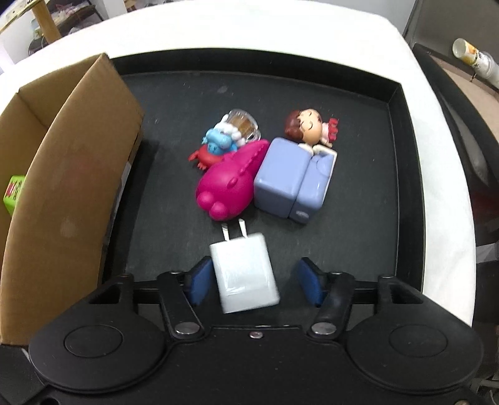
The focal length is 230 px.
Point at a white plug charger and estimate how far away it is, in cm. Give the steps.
Location: (244, 275)
Opposite edges: (236, 238), (252, 309)
Apparent size = sqrt((252 - 236)^2 + (309 - 238)^2) = 73 px
True size: about 4.2 cm
Distance from the camera = focal length * true size / apparent size = 230 * 4.2 / 73 = 13.2 cm
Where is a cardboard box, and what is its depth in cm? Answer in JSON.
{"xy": [68, 173], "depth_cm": 9.0}
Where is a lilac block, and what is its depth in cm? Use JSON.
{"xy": [294, 183], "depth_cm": 12.4}
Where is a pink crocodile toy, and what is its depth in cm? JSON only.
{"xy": [229, 187], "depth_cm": 13.0}
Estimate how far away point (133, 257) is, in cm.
14.5
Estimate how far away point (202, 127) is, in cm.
18.5
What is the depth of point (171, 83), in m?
0.210
